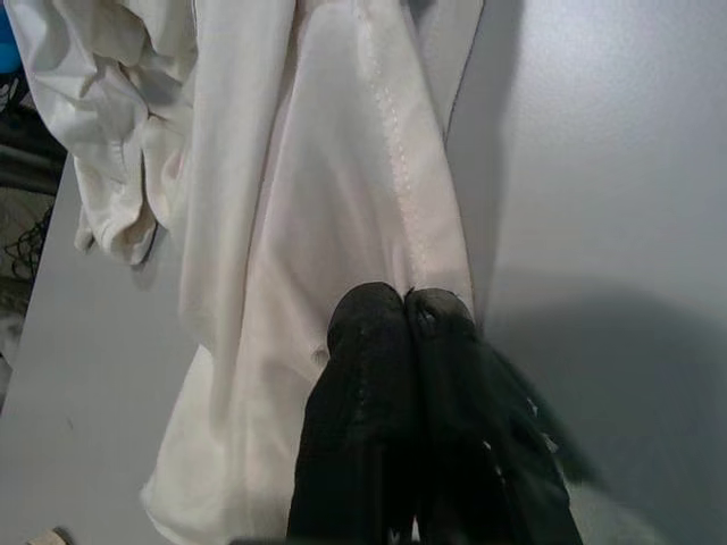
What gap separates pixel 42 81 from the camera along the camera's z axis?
0.233m

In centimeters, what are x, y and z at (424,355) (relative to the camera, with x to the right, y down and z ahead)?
(0.8, 1.3, 7.1)

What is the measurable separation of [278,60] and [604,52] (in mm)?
68

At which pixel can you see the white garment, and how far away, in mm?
(340, 170), 104 mm

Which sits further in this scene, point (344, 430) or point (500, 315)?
point (500, 315)

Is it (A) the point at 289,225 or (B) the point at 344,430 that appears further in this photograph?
(A) the point at 289,225

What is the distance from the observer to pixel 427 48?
0.101m

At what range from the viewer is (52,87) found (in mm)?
232

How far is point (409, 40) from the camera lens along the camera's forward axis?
9.7 centimetres

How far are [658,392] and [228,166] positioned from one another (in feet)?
0.330

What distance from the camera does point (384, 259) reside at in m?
0.104

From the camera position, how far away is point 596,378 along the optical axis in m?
0.080

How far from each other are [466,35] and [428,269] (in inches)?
2.03

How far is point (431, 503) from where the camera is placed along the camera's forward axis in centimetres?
6.3

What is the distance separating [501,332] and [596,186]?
3.3 cm

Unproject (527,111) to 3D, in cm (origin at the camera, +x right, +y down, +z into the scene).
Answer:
(3.2, -3.3, 9.2)

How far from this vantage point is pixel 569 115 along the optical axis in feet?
0.287
